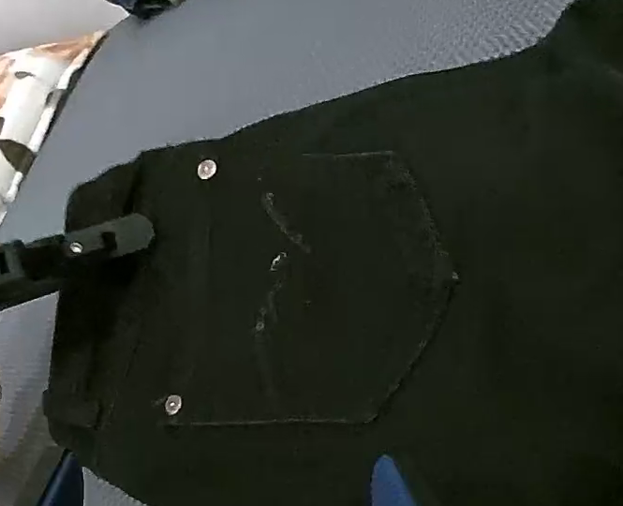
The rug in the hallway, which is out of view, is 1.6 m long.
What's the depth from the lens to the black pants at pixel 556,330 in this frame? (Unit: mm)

approximately 169 millimeters

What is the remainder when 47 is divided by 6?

5

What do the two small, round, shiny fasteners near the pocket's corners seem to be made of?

Metal

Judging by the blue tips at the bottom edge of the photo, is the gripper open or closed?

The gripper is open, with its blue tips spread apart.

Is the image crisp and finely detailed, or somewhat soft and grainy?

The image is somewhat soft and grainy.

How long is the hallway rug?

The hallway rug is 1.6 m long.

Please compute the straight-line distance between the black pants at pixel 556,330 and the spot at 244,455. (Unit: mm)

approximately 130 millimeters

